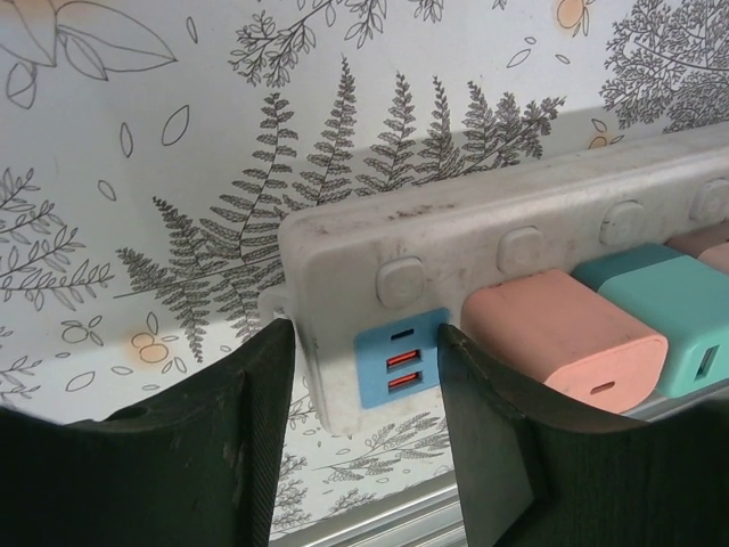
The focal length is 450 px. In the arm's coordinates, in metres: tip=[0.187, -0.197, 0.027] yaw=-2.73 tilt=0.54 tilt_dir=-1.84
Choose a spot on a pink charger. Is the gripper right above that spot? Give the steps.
Pink charger: at (553, 329)
Spot straight below the gripper: (363, 330)
Error right in the picture ≈ 0.042 m
Error up in the picture ≈ 0.014 m
Picture right, in the arm's axes = (cos(yaw), sin(yaw)) = (cos(-2.73), sin(-2.73)) = (-0.916, -0.400)
Picture up, in the arm's axes = (-sin(yaw), cos(yaw)) = (0.400, -0.916)
Move = error right × picture right + error up × picture up = 0.042 × (-0.916, -0.400) + 0.014 × (0.400, -0.916) = (-0.033, -0.030) m
New position = tip + move = (0.187, -0.197) + (-0.033, -0.030) = (0.154, -0.227) m
Length of the move = √((-0.033)² + (-0.030)²) = 0.045 m
Lined up (within 0.02 m)? 0.045 ≥ 0.02, so no
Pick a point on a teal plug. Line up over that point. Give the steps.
Teal plug: at (662, 285)
Spot straight below the gripper: (363, 330)
Error right in the picture ≈ 0.085 m
Error up in the picture ≈ 0.018 m
Picture right, in the arm's axes = (cos(yaw), sin(yaw)) = (cos(-2.73), sin(-2.73)) = (-0.916, -0.400)
Picture up, in the arm's axes = (-sin(yaw), cos(yaw)) = (0.400, -0.916)
Move = error right × picture right + error up × picture up = 0.085 × (-0.916, -0.400) + 0.018 × (0.400, -0.916) = (-0.071, -0.050) m
New position = tip + move = (0.187, -0.197) + (-0.071, -0.050) = (0.116, -0.247) m
Length of the move = √((-0.071)² + (-0.050)²) = 0.087 m
Lined up already (within 0.02 m)? 0.087 ≥ 0.02, so no
